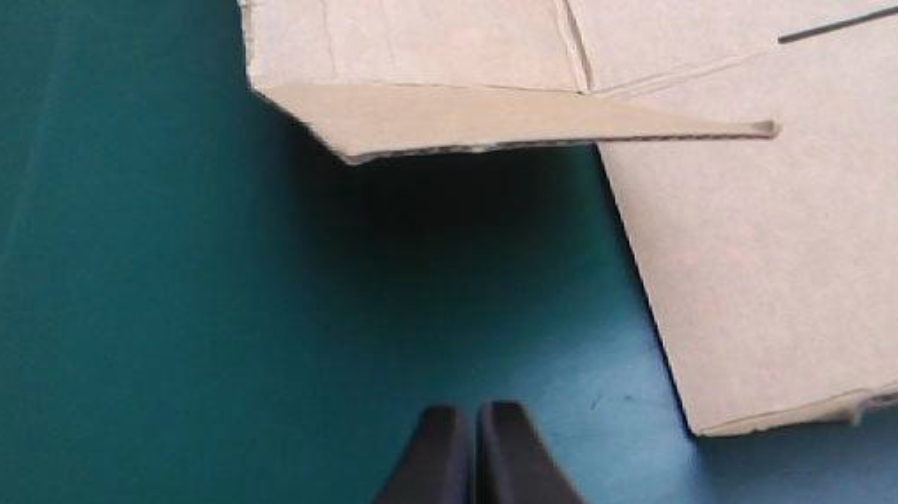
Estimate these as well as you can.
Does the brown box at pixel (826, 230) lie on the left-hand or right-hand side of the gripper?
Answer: right
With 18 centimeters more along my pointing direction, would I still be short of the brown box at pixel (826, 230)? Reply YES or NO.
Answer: NO
